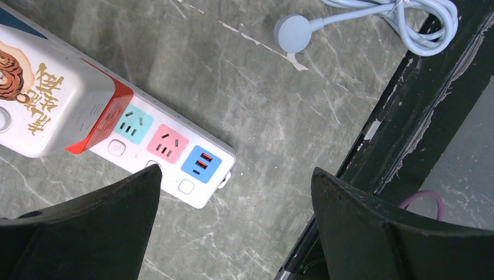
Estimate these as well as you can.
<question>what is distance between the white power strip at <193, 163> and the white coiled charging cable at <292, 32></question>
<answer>It's about 0.170m.</answer>
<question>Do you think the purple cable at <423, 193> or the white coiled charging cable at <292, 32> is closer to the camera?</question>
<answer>Should be the white coiled charging cable.</answer>
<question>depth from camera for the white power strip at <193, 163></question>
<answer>About 0.276m from the camera.</answer>
